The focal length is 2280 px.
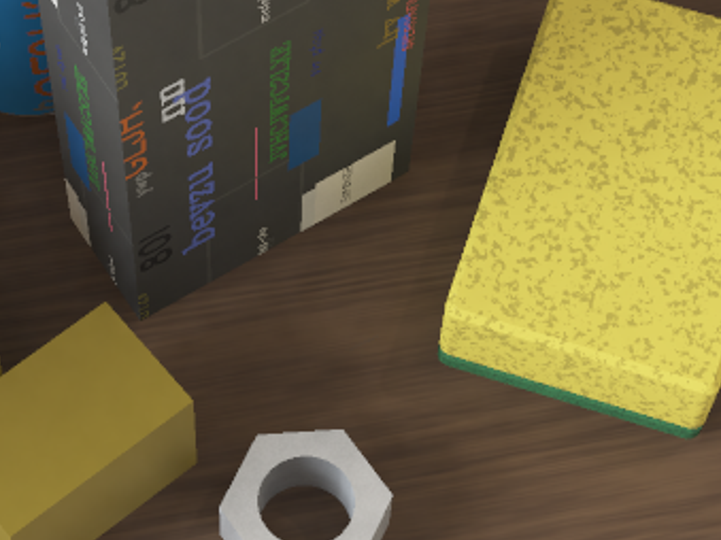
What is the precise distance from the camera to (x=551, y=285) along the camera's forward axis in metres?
0.599

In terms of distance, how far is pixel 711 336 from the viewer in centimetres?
59.4

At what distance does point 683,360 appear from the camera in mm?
591

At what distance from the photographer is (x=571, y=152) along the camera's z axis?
0.618 m

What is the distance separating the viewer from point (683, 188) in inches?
24.17
